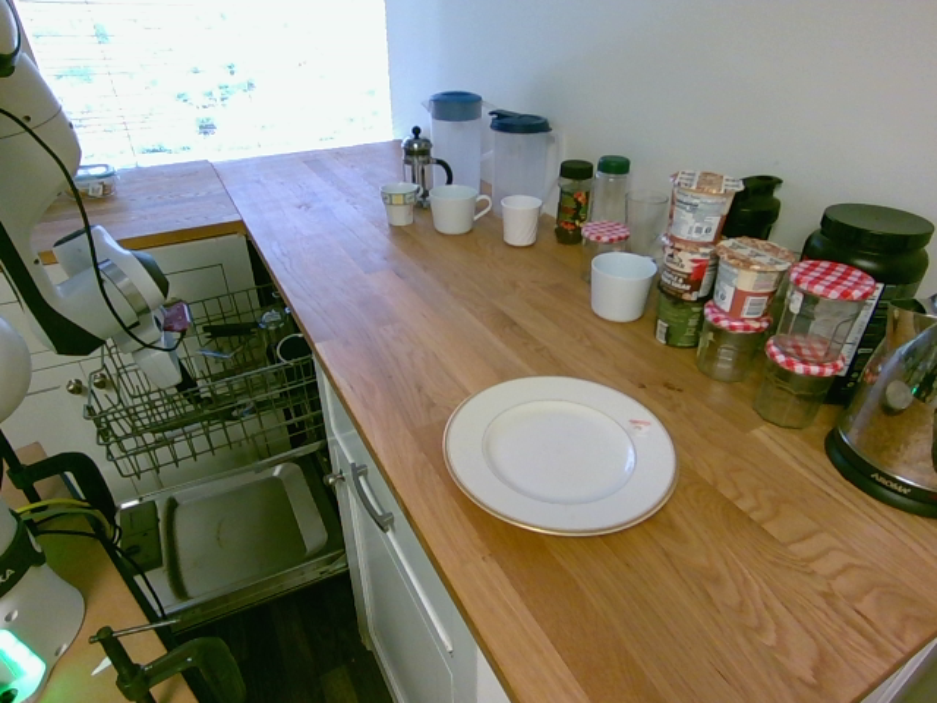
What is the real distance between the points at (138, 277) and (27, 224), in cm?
15.6
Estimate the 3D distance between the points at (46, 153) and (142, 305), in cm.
24.4
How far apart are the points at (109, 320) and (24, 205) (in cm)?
18.0
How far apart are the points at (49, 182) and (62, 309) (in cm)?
17.7
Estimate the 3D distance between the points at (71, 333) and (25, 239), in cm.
13.5
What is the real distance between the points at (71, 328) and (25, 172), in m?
0.209
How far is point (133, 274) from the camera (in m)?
0.804
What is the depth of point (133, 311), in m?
0.806
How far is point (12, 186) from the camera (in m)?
0.646
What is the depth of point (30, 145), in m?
0.621
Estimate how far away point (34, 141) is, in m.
0.619
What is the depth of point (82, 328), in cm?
75.4
